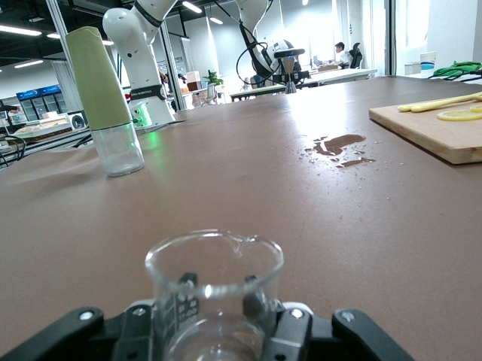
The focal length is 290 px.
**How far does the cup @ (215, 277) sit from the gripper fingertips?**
Roughly 1 cm

